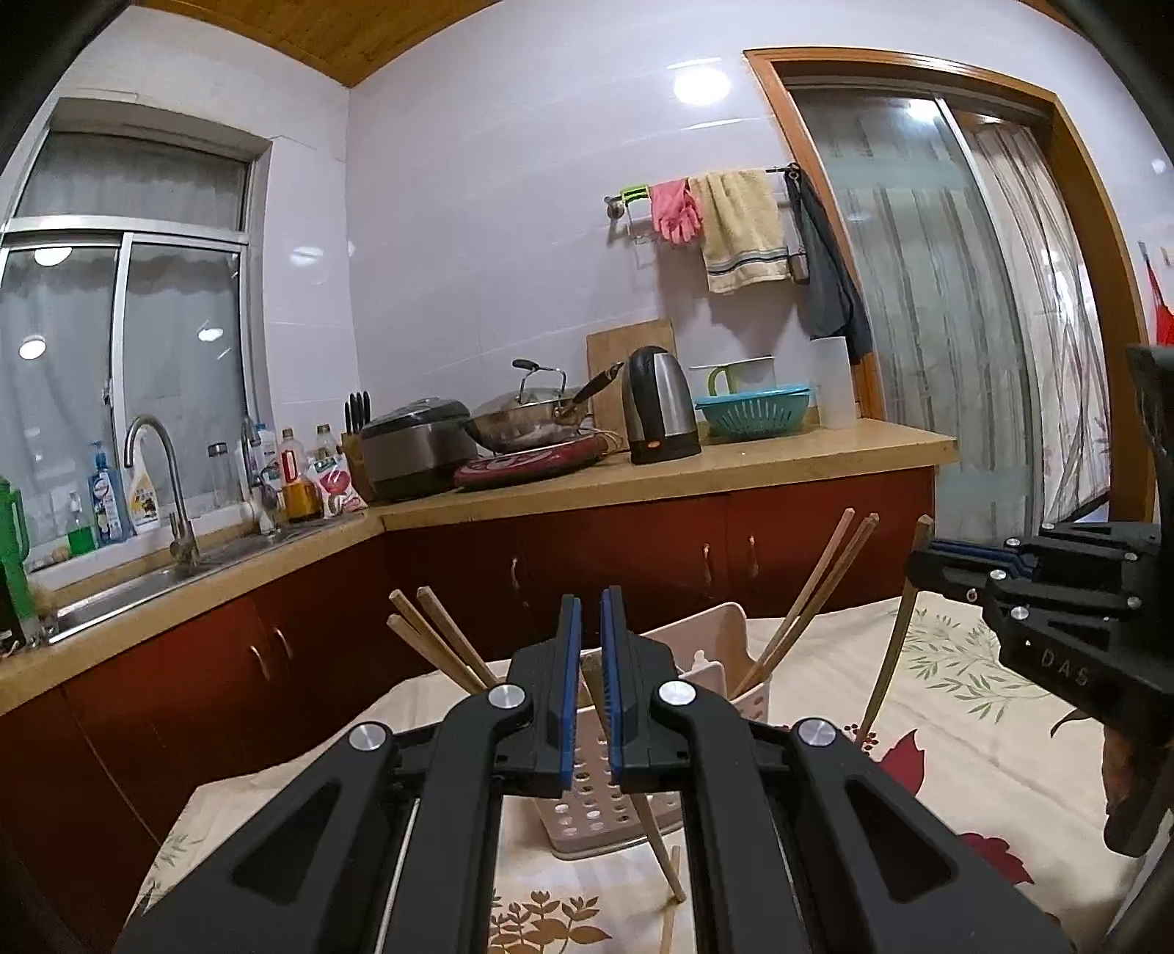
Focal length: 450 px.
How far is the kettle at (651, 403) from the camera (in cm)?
92.6
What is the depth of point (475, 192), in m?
1.290
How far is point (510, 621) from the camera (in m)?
0.888
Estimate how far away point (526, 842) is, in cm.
27.3
